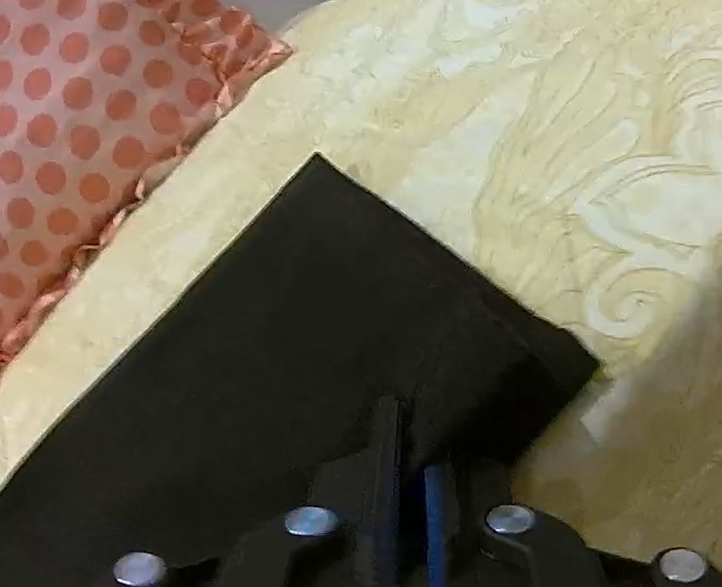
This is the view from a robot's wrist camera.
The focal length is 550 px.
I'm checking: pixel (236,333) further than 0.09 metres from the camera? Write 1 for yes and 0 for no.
1
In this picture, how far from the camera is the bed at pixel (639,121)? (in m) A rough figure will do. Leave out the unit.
0.15
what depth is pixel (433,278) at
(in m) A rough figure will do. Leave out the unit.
0.16
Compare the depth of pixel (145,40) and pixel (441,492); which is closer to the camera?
pixel (441,492)
